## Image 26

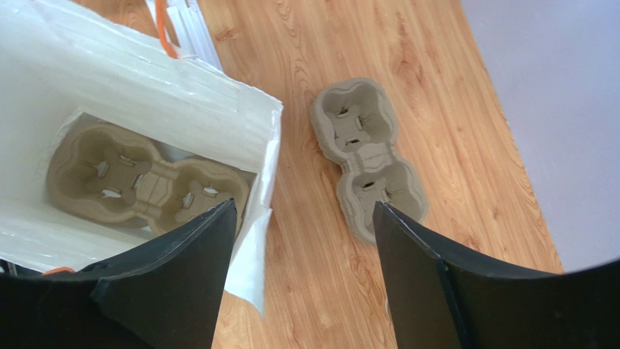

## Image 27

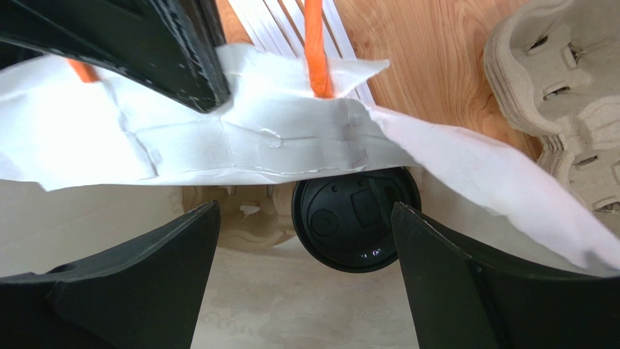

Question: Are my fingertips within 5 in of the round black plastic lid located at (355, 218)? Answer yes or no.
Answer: Yes.

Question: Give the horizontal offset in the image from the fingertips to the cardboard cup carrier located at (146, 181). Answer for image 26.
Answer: 7.4 in left.

